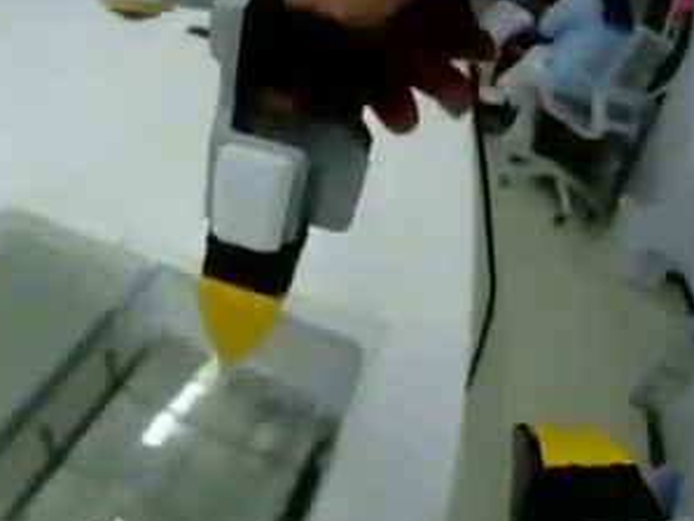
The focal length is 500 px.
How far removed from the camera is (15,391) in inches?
7.62

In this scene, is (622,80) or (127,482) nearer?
(127,482)

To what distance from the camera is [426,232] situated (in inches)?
17.30

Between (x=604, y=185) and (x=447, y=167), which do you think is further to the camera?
(x=604, y=185)

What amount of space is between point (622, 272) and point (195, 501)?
2.54 metres

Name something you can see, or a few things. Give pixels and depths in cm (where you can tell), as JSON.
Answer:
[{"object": "box", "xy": [36, 353], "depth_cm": 21.8}, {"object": "black cable", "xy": [491, 258]}]

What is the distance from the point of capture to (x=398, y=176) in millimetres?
501

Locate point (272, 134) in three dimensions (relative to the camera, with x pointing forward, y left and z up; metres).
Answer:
(0.119, 0.018, 0.031)

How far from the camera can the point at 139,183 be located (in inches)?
14.45

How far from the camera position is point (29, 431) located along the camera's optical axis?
0.17 metres

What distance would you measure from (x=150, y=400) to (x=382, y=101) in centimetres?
18.4

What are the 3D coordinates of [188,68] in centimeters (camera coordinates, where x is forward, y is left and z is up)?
(57.5, 19.5, 24.5)

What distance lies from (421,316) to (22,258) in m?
0.27

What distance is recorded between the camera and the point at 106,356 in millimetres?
217

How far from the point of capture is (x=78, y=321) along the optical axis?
24.3 cm

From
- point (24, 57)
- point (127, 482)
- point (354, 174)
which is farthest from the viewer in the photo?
point (24, 57)

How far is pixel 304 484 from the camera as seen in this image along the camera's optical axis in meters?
0.22

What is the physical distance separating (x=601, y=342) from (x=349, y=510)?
186.6cm
